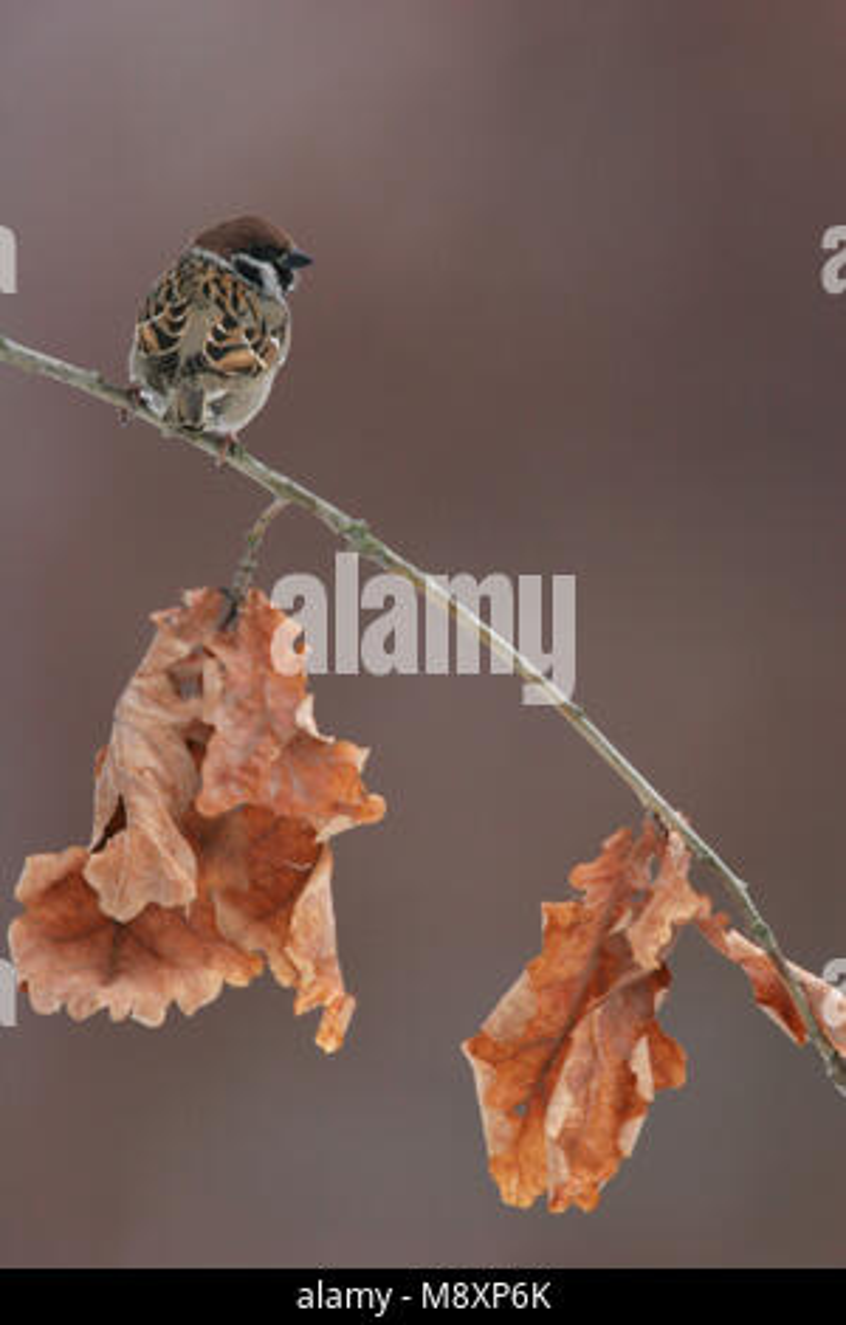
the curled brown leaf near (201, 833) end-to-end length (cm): 15.6
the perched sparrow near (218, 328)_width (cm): 6.9
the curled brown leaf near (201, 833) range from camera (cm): 76.2
